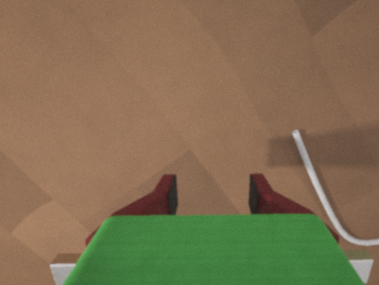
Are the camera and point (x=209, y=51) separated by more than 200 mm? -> No
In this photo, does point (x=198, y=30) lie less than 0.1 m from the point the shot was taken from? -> No
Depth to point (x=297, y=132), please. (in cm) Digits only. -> 17.3
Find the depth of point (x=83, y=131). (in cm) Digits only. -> 19.0
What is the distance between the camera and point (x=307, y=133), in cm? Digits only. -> 17.7
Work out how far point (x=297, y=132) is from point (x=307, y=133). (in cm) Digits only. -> 1.1
